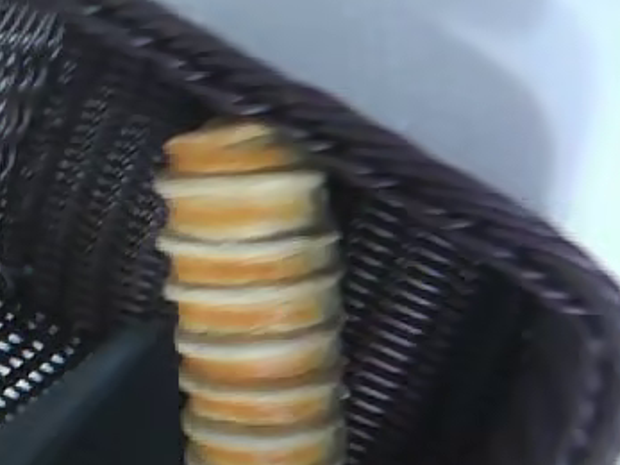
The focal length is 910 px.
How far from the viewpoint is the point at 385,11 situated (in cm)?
35.3

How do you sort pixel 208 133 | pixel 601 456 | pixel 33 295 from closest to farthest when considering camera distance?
pixel 601 456, pixel 208 133, pixel 33 295

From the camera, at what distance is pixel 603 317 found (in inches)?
9.10

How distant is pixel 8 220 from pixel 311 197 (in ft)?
0.510

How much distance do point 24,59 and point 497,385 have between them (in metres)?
0.234

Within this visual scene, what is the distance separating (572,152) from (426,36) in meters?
0.072

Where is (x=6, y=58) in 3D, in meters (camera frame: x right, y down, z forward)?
(-0.123, -0.072, 0.388)

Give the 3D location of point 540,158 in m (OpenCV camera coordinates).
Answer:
(0.086, -0.028, 0.337)

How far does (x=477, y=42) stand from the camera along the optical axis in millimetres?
342

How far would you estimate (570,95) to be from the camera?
33.1 centimetres

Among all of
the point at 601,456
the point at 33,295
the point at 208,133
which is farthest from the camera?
the point at 33,295

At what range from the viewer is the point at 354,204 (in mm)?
357

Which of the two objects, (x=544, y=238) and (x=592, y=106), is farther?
(x=592, y=106)

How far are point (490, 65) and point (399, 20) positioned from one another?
0.133 feet

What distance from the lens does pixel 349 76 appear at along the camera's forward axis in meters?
0.359

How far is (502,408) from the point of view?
1.115ft

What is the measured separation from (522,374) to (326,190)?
98 millimetres

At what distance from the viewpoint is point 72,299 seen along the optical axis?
1.337 ft

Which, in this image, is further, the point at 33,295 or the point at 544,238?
the point at 33,295

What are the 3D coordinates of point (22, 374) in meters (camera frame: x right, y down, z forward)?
(-0.115, 0.057, 0.397)

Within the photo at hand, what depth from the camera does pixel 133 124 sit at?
0.391m

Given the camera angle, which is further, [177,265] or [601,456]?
[177,265]

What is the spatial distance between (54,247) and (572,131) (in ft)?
0.731
